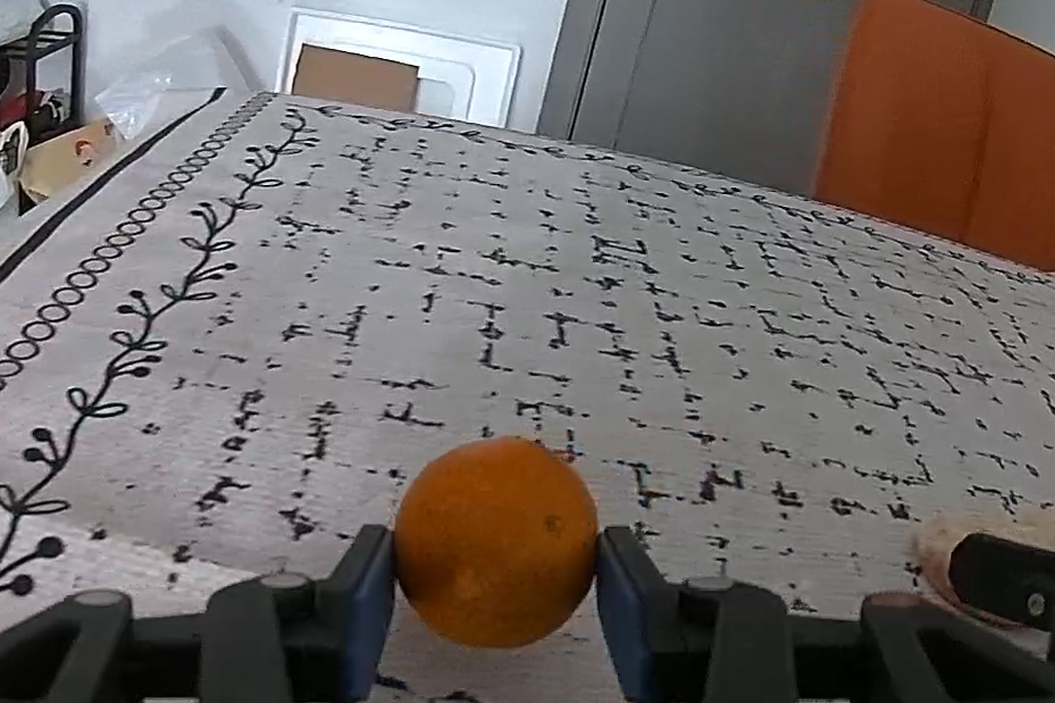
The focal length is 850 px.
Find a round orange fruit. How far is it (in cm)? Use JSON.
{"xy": [499, 521], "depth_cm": 13.9}
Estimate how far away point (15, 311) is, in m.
0.235
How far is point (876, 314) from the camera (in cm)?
37.0
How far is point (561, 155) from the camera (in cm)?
45.9
